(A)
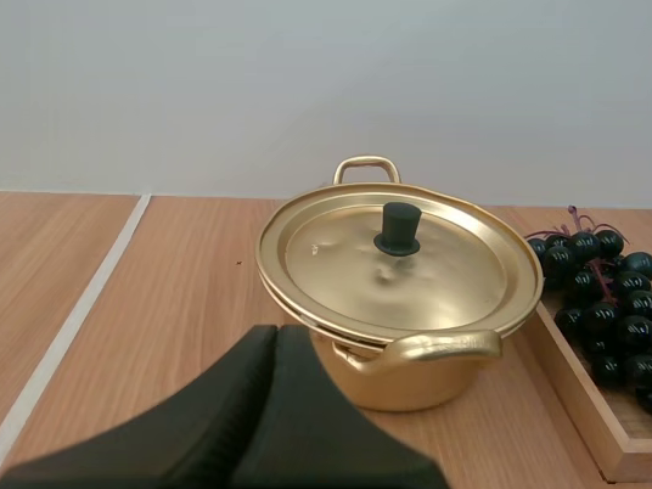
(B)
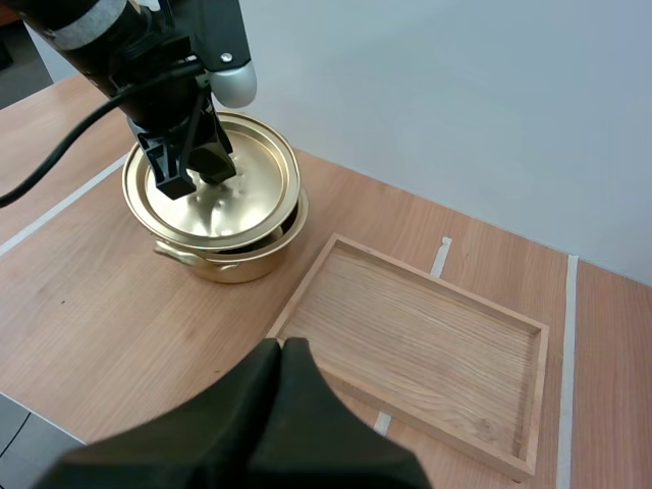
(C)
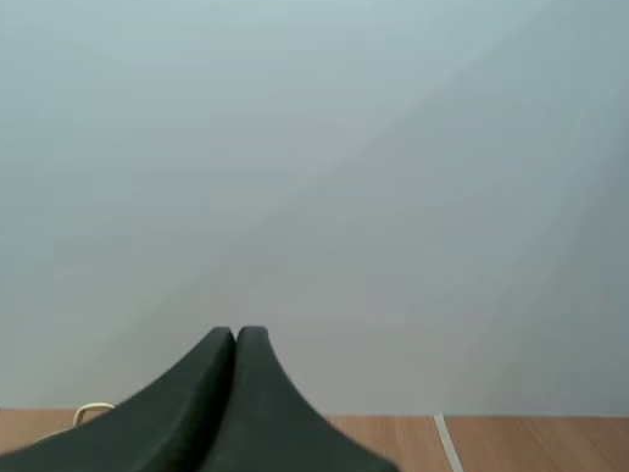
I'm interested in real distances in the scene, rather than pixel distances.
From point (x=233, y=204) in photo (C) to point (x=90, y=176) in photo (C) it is 6.6 in.
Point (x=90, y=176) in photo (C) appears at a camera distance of 20.8 in.
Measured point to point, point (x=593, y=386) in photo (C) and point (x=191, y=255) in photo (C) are 21.0 in apart.
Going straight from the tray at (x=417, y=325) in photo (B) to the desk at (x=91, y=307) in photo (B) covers 13.2 in.
